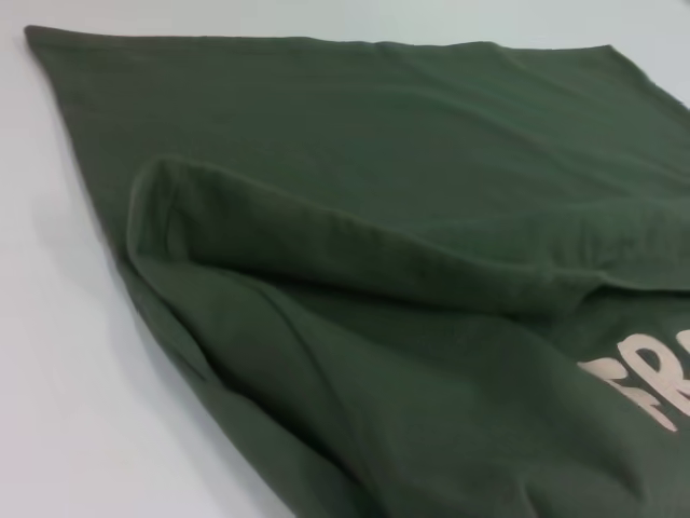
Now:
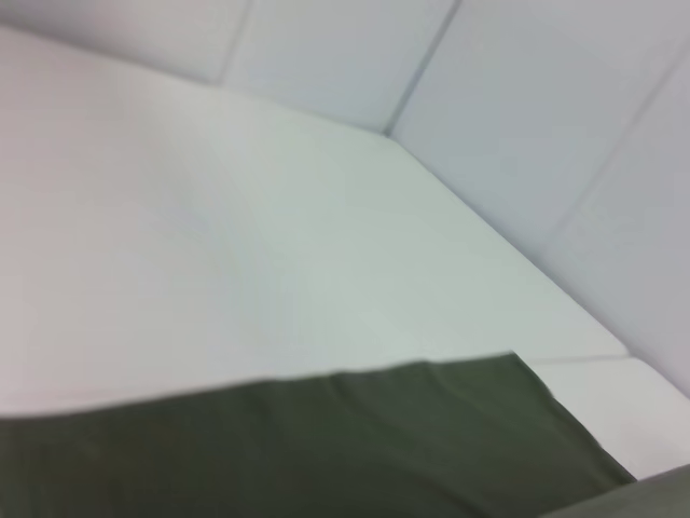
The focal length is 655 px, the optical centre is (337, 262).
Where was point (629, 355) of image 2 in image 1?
out of view
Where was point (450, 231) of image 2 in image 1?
out of view
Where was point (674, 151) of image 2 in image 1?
out of view
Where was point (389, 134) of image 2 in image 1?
out of view
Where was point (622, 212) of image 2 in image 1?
out of view
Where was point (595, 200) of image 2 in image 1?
out of view
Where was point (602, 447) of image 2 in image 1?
out of view
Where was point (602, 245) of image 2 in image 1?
out of view
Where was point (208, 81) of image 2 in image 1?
out of view
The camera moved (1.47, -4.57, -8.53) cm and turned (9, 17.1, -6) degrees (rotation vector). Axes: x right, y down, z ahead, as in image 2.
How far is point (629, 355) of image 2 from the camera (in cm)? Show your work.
Same point in image 1: out of view, so can't triangulate
Estimated depth ≈ 84.1 cm
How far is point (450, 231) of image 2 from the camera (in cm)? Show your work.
Same point in image 1: out of view, so can't triangulate
Estimated depth ≈ 92.1 cm
